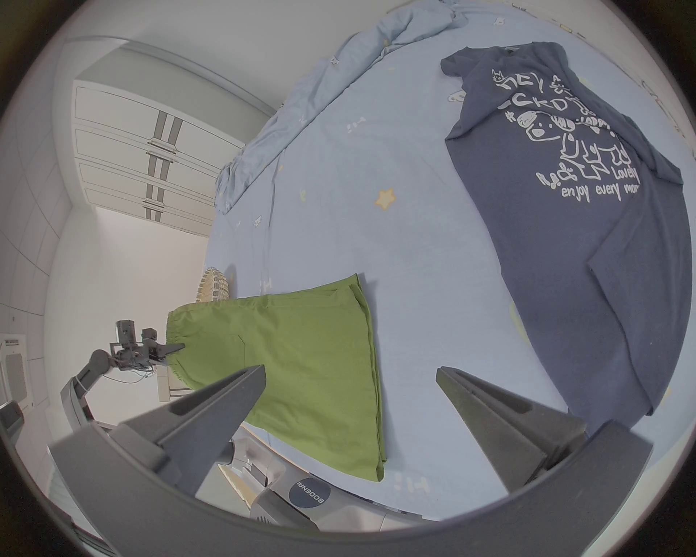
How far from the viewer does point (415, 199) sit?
0.23m

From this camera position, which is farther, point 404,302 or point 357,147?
point 357,147

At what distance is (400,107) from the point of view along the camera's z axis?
0.899ft

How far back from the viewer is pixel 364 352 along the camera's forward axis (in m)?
0.23

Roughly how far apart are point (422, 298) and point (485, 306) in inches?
2.69

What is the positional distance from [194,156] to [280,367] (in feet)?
5.27

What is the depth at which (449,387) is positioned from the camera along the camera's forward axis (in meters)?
0.08

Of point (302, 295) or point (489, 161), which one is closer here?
point (489, 161)

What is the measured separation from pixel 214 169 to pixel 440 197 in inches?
66.07

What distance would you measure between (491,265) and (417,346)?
117 mm

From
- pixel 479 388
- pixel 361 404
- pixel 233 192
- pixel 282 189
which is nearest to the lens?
pixel 479 388

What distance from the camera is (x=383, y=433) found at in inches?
7.59

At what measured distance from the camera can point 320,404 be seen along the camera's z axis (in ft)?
0.82

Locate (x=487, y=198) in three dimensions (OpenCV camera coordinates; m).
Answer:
(0.156, -0.088, 0.169)

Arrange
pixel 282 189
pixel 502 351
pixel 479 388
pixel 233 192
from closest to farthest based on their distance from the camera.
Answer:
1. pixel 479 388
2. pixel 502 351
3. pixel 282 189
4. pixel 233 192

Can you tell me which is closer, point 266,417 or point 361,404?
point 361,404

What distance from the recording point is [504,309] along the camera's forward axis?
147mm

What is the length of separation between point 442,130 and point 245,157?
0.91 meters

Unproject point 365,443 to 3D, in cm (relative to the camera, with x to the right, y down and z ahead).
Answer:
(2.3, 20.7, 18.8)

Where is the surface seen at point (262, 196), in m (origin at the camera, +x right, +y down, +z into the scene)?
(-0.291, -0.282, 0.584)

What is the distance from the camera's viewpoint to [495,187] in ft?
0.54

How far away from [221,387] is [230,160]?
5.354 ft

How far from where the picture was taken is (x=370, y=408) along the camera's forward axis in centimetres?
20.4
